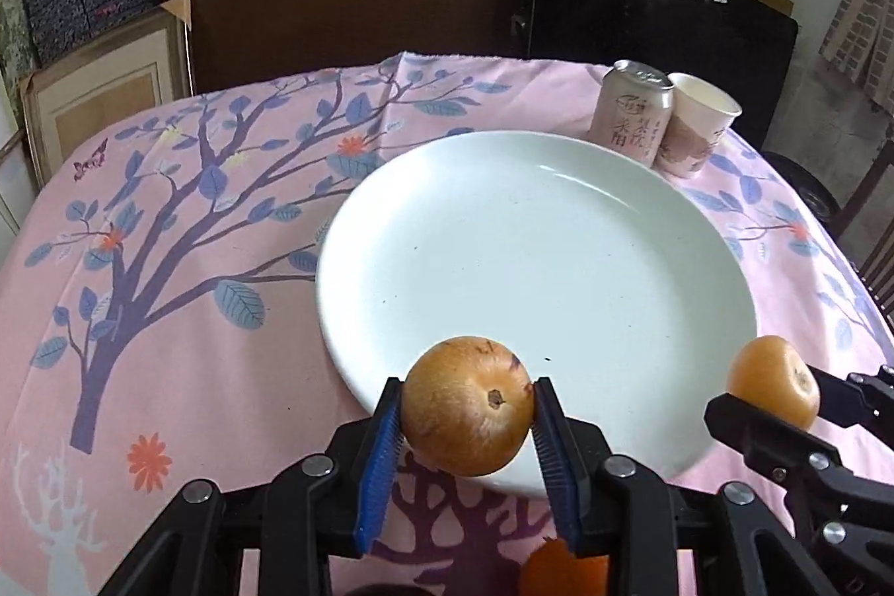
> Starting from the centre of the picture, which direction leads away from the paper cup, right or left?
Left
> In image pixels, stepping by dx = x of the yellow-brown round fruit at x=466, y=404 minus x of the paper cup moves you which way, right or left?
Left
